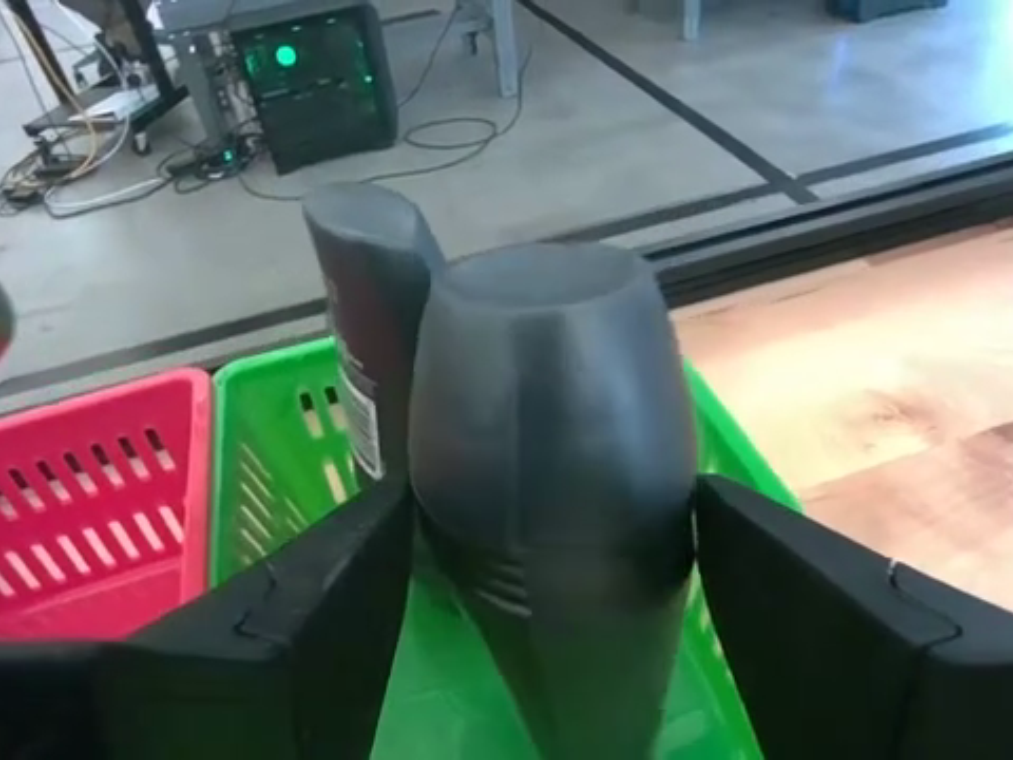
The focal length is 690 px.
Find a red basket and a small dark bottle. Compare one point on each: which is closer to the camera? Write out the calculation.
Red basket: at (17, 530), depth: about 18.1 cm
Small dark bottle: at (551, 423), depth: about 8.5 cm
Compare the depths: 8.5 < 18.1
Closer to the camera: small dark bottle
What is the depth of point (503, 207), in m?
2.162
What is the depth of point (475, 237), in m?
2.051
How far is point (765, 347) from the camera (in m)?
0.247
